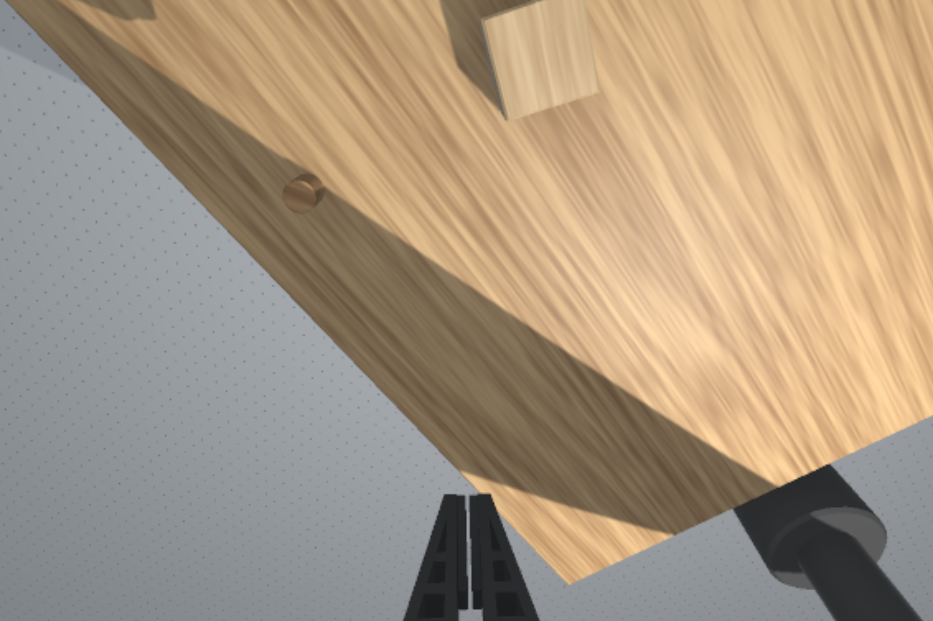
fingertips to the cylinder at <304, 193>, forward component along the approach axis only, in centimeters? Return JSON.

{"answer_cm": 19.7}

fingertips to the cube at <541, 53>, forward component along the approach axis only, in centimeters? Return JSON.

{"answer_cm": 17.1}

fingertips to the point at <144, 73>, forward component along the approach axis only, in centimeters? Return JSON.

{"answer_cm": 22.1}

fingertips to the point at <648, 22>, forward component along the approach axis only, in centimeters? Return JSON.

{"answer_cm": 21.5}

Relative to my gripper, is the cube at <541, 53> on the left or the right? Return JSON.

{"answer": "right"}

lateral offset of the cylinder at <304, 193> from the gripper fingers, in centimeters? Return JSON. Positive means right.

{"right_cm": -8.7}

